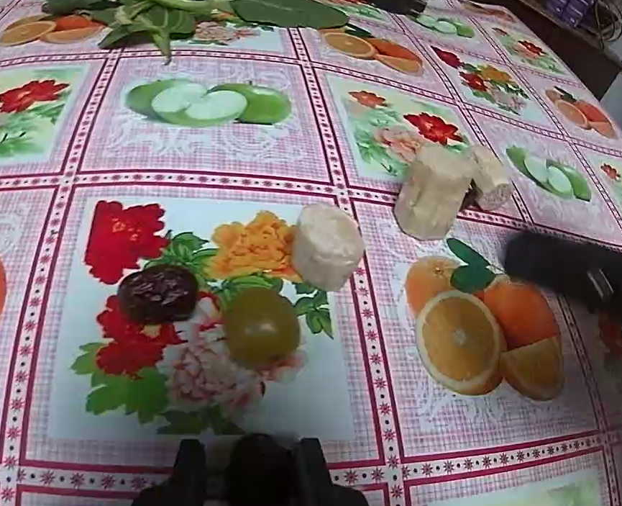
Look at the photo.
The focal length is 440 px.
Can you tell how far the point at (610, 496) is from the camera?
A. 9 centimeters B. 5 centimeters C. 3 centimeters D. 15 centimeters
D. 15 centimeters
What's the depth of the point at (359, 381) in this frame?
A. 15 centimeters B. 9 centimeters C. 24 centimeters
A. 15 centimeters
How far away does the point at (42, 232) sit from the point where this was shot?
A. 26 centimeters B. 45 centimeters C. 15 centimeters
C. 15 centimeters
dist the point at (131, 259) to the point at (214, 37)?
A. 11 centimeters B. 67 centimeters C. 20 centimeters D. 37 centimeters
C. 20 centimeters
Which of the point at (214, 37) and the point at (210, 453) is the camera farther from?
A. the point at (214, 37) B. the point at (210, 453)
A. the point at (214, 37)
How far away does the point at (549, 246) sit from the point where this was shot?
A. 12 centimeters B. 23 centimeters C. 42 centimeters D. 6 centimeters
A. 12 centimeters
